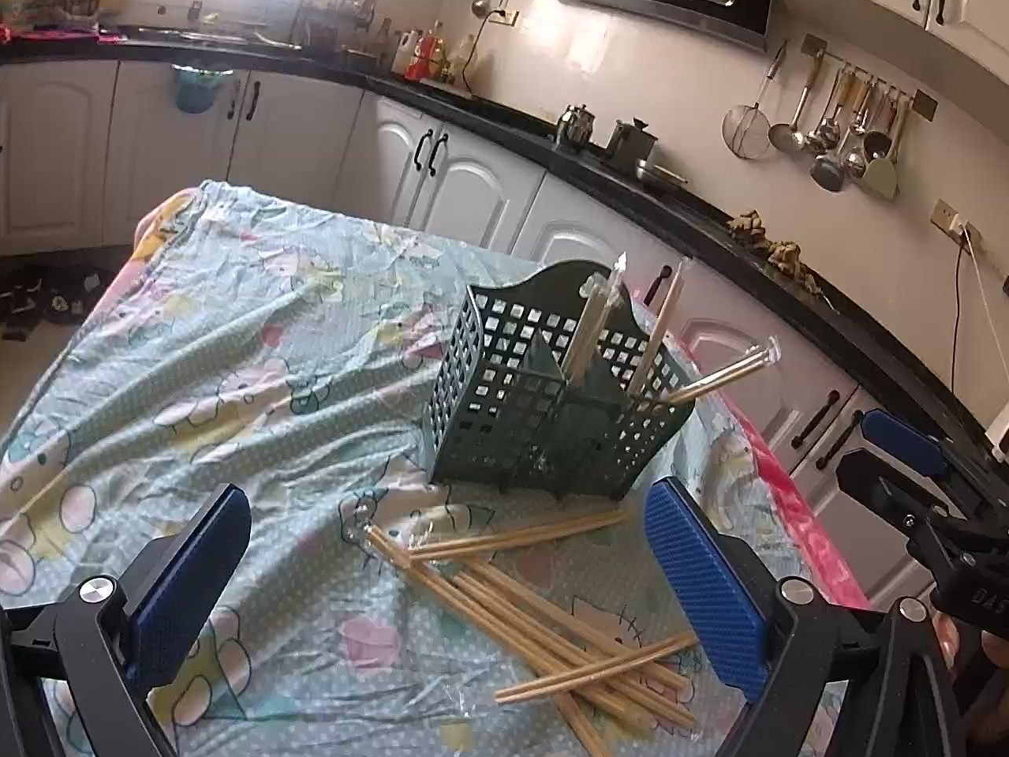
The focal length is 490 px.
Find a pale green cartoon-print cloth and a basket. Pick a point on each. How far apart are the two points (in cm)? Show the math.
Pale green cartoon-print cloth: at (272, 352), depth ≈ 39.1 cm
Basket: at (504, 423), depth ≈ 31.5 cm
Gap across the image ≈ 18.8 cm
Depth gap = 39.1 - 31.5 = 7.6 cm
Total distance = sqrt(gap across the image^2 + depth gap^2) = sqrt(18.8^2 + 7.6^2) = 20.3 cm
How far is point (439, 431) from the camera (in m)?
0.334
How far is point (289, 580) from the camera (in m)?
0.232
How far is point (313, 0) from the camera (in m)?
1.511
